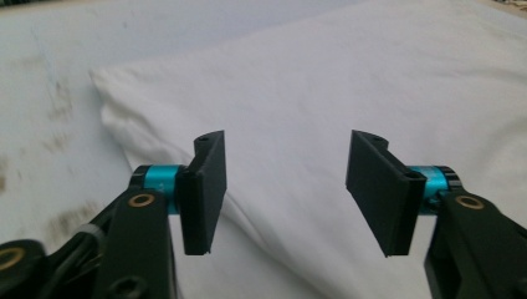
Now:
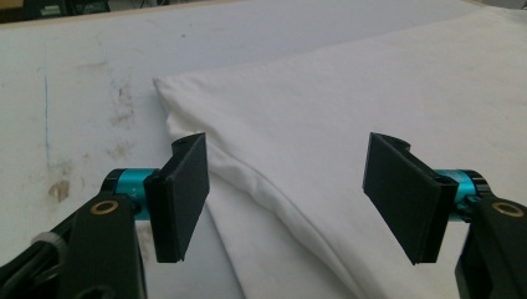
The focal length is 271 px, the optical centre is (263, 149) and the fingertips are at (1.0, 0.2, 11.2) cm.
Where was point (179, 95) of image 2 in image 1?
[113, 86]
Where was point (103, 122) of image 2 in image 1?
[40, 116]
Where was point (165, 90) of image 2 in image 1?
[99, 81]
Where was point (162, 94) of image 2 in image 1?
[96, 85]
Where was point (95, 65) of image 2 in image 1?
[30, 59]
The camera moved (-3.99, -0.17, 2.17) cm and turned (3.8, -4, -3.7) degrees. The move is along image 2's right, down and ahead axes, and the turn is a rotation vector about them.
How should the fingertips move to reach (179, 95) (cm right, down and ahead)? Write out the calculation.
Same point in image 1: (113, 86)
Lens distortion: small
With the camera's turn undone = (113, 86) rotated by (-3.8, 4, 3.7) degrees = (142, 98)
Shift in x = 142 − 179 = -37 px
Pixels from centre = 142 − 263 = -121 px
Depth = (focal length × move right − pixels from centre × move ahead) ÷ shift = (271 × (-3.99) − (-121) × 2.17) ÷ (-37) = (-1081.29 − (-262.57)) ÷ (-37) = -818.72 ÷ (-37) = 22.1 cm
Right of the camera = (x − centre x) × depth ÷ focal length = (179 − 263) × 22.1 ÷ 271 = -6.9 cm
Down from the camera = (y − centre y) × depth ÷ focal length = (95 − 149) × 22.1 ÷ 271 = -4.4 cm
Offset = (right, down, depth) − fingertips = (-6.9, -4.4, 22.1) − (1.0, 0.2, 11.2) = (-7.9, -4.6, 10.9) cm
Between the fingers? no
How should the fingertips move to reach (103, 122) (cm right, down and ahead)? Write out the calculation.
Same point in image 1: (40, 116)
Lens distortion: small
With the camera's turn undone = (40, 116) rotated by (-3.8, 4, 3.7) degrees = (73, 122)
Shift in x = 73 − 103 = -30 px
Pixels from centre = 73 − 263 = -190 px
Depth = (focal length × move right − pixels from centre × move ahead) ÷ shift = (271 × (-3.99) − (-190) × 2.17) ÷ (-30) = (-1081.29 − (-412.3)) ÷ (-30) = -668.99 ÷ (-30) = 22.3 cm
Right of the camera = (x − centre x) × depth ÷ focal length = (103 − 263) × 22.3 ÷ 271 = -13.2 cm
Down from the camera = (y − centre y) × depth ÷ focal length = (122 − 149) × 22.3 ÷ 271 = -2.2 cm
Offset = (right, down, depth) − fingertips = (-13.2, -2.2, 22.3) − (1.0, 0.2, 11.2) = (-14.2, -2.4, 11.1) cm
Between the fingers? no
